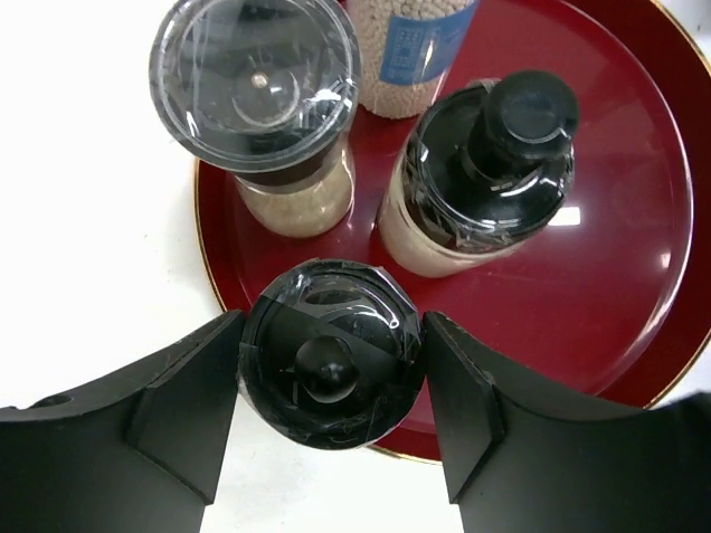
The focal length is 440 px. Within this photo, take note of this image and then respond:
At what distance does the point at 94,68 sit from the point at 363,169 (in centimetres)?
17.8

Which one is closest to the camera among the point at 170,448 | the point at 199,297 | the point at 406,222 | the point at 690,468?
the point at 690,468

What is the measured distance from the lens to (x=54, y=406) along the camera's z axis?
0.070m

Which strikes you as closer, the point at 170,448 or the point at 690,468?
the point at 690,468

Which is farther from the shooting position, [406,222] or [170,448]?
[406,222]

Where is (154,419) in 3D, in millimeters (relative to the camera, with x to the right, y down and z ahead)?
(-38, 29, 81)

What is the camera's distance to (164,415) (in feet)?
0.278

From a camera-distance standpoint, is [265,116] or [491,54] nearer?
[265,116]

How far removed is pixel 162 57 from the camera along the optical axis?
5.00 inches

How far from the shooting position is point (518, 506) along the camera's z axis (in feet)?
0.230

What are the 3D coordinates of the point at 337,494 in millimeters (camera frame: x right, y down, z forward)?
(-10, 130, 245)

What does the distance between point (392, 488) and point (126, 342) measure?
17.6cm

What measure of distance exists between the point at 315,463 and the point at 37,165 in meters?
0.243

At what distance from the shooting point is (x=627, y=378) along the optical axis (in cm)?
24.6

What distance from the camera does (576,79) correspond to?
0.269 m

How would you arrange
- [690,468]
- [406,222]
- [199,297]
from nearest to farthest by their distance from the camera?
[690,468]
[406,222]
[199,297]

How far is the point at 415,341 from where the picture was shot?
13.7cm

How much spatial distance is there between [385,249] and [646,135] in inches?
6.86

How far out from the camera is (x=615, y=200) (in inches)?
10.33

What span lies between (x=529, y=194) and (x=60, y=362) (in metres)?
0.264

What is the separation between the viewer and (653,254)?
259 millimetres

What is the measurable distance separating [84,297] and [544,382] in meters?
0.258

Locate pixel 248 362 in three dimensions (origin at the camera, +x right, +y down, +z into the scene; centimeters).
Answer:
(-3.3, 3.0, 13.2)
